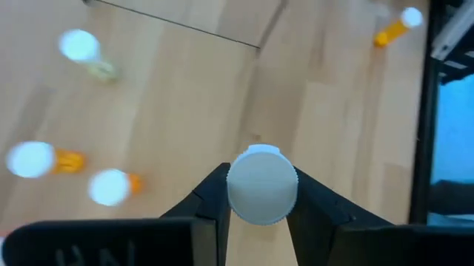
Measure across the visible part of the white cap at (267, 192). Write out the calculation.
Physical size ~ 2.8 cm
Edge pixels: (236, 159), (287, 213)
Size in pixels = sqrt((287 - 236)**2 + (213 - 159)**2) = 74 px
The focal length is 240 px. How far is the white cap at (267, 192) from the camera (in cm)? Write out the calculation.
Distance = focal length * physical size / size in pixels = 240 * 2.8 / 74 = 9.1 cm
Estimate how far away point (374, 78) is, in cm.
36.9
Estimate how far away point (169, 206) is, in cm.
24.8
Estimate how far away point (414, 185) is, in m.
0.353
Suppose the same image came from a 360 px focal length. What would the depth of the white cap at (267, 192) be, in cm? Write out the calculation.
Distance = focal length * physical size / size in pixels = 360 * 2.8 / 74 = 13.6 cm
